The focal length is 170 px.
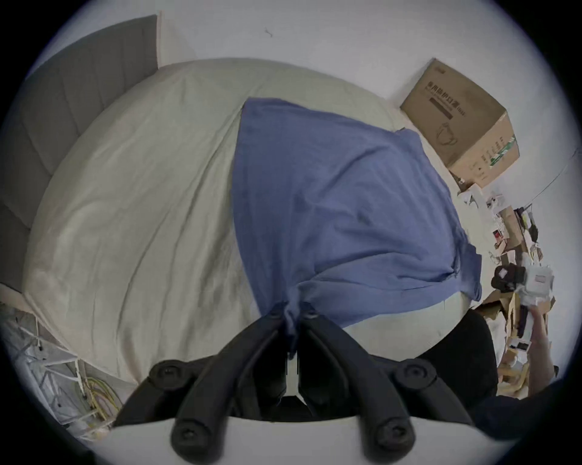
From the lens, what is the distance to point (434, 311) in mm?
227

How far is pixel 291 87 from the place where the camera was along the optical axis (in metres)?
0.434

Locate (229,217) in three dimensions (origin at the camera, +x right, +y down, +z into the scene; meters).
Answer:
(-0.077, -0.019, 0.203)

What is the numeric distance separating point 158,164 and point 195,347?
0.264 m

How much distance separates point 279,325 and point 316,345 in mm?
22

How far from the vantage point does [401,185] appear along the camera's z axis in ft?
1.056

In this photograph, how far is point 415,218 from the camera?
0.952ft

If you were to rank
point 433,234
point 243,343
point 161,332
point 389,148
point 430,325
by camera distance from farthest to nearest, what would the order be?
point 389,148 > point 433,234 > point 430,325 > point 161,332 > point 243,343

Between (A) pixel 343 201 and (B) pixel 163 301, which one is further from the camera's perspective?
(A) pixel 343 201

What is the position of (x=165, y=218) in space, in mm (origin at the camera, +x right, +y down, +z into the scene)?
(-158, -19, 181)

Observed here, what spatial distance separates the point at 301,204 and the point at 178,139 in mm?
249

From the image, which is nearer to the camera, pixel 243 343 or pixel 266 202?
pixel 243 343

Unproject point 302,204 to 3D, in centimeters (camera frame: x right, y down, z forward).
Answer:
(1.5, -4.0, 23.3)

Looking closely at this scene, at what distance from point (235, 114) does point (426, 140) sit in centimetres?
96.4

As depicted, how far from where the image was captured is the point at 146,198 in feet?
0.597

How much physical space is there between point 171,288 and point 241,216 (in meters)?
0.119

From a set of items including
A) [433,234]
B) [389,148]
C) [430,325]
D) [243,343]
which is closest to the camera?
[243,343]

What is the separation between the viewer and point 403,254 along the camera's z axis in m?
0.227

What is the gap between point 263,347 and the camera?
0.212 ft

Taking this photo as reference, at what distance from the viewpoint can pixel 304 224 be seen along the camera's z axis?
0.220 m

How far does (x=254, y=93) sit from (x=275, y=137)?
0.225 metres

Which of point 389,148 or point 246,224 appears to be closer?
point 246,224

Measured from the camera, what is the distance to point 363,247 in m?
0.226
